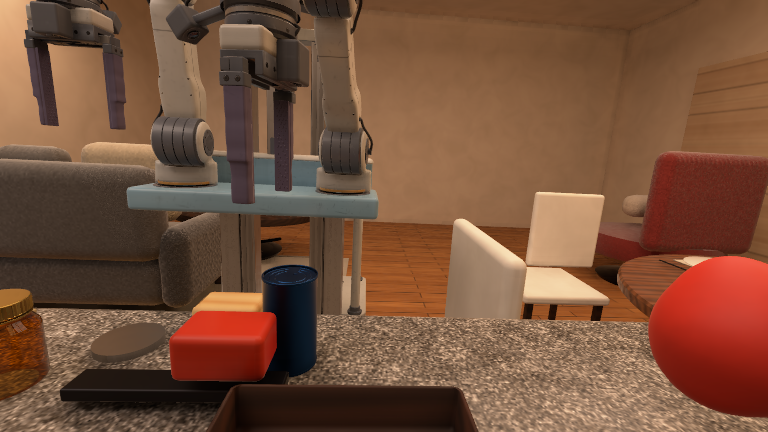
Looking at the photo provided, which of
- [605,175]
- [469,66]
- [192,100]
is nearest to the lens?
[192,100]

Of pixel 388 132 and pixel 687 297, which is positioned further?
pixel 388 132

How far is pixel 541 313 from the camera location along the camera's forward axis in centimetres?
260.6

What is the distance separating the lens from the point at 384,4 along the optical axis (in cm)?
473.5

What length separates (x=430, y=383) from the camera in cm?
40.8

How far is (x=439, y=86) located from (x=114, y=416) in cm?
546.8

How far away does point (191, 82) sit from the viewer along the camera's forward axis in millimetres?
731

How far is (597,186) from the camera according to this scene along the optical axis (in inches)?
222.63

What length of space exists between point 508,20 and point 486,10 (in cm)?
52.8

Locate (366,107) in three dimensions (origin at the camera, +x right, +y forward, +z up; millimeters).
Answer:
(-273, 5208, 1691)

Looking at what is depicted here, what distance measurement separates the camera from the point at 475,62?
203.19 inches

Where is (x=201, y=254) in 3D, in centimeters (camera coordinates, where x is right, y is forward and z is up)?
(-115.0, 210.6, -24.3)

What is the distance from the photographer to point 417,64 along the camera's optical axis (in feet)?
16.807

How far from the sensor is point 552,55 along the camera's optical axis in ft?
17.060

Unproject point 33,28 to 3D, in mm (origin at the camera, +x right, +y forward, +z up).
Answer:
(-429, 409, 230)

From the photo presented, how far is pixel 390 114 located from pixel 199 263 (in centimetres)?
389.2

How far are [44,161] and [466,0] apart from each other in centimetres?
474.0

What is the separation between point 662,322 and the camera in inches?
10.39

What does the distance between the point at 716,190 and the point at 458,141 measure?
3221 millimetres

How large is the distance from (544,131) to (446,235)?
242.2 centimetres

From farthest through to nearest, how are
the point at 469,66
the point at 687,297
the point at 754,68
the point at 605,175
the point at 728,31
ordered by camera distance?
the point at 605,175
the point at 469,66
the point at 728,31
the point at 754,68
the point at 687,297

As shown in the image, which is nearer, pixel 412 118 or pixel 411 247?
pixel 411 247

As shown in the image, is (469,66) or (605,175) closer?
(469,66)
